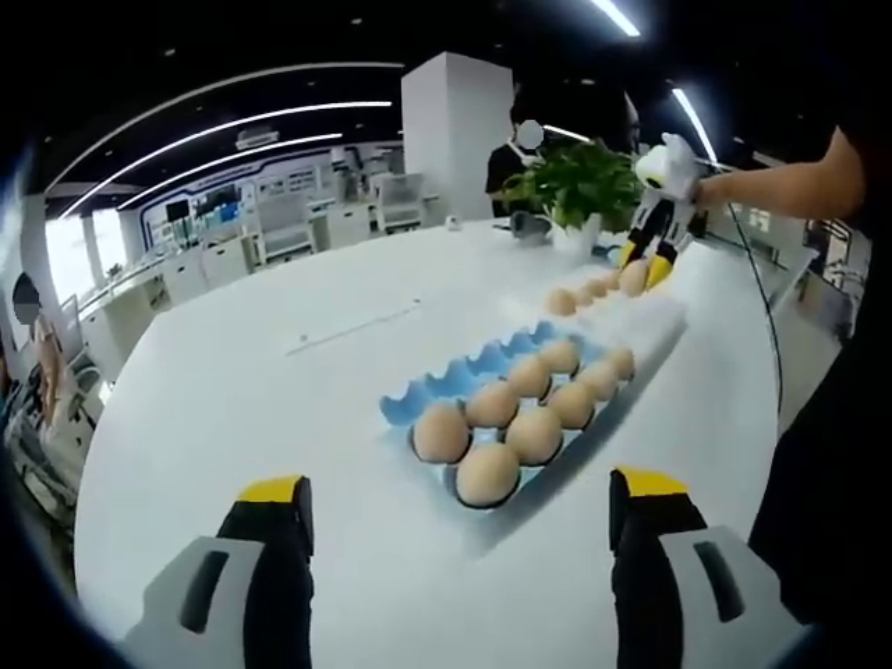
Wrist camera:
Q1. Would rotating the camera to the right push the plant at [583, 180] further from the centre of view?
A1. no

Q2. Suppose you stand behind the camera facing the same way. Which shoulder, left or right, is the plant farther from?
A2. left

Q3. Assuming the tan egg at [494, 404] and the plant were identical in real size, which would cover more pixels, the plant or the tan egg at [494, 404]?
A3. the tan egg

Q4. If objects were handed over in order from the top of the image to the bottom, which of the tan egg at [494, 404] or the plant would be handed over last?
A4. the tan egg

